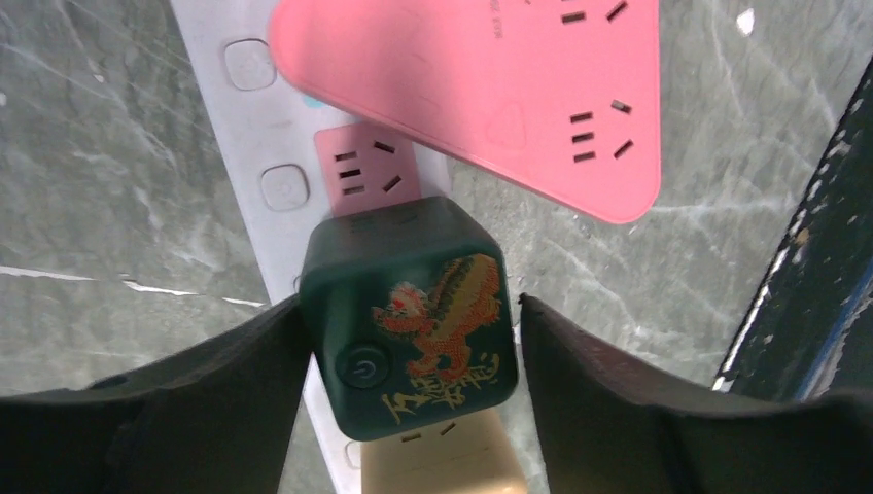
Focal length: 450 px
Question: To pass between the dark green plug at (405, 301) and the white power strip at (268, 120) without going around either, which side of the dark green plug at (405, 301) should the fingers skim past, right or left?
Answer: left

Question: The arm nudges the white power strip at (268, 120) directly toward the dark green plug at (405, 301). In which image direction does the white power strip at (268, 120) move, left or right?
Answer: right

